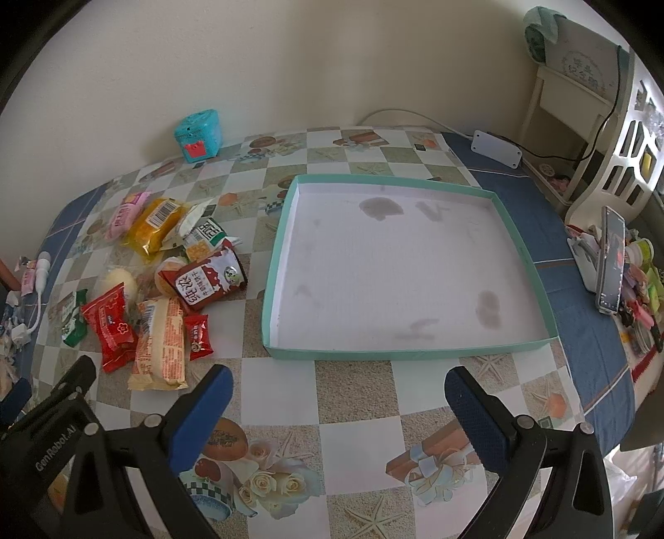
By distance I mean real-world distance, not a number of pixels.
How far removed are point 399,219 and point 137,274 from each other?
1.160ft

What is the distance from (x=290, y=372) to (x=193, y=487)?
0.147 meters

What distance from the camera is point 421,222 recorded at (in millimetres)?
304

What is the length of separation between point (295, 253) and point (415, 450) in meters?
0.226

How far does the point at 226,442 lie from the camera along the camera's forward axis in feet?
0.572

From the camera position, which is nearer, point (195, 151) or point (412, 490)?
point (412, 490)

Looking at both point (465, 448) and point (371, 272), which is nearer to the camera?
point (465, 448)

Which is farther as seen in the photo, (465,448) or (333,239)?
(333,239)

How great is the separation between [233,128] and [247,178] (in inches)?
7.69

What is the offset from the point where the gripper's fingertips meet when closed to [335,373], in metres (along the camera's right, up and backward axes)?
(-0.002, -0.034, -0.082)

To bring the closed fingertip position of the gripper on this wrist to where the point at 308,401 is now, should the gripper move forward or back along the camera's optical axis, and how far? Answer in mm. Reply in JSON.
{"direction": "forward", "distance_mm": 68}

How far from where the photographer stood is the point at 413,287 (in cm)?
25.3

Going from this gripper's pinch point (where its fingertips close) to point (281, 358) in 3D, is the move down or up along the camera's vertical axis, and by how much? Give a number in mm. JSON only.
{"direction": "down", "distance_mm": 21}

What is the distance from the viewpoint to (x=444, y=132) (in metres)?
0.472

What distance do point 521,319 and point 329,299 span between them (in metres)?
0.216

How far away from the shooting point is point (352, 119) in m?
0.451

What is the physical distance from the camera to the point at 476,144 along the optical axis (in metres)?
0.428

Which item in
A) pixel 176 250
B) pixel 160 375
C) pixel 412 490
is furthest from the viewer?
pixel 176 250

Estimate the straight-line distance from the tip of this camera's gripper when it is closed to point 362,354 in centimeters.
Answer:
7.4

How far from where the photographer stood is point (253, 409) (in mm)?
192

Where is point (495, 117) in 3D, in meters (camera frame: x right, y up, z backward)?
(0.392, 0.433, -0.427)

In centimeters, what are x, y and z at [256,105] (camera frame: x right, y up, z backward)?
(-16.3, 37.7, -39.6)

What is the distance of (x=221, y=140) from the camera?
43.7 centimetres

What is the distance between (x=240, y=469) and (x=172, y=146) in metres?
0.618

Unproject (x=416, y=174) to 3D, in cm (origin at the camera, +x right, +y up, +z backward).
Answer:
(12.9, 18.9, -36.6)

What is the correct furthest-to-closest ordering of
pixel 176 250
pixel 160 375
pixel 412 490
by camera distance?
pixel 176 250, pixel 160 375, pixel 412 490

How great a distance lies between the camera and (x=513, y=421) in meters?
0.061
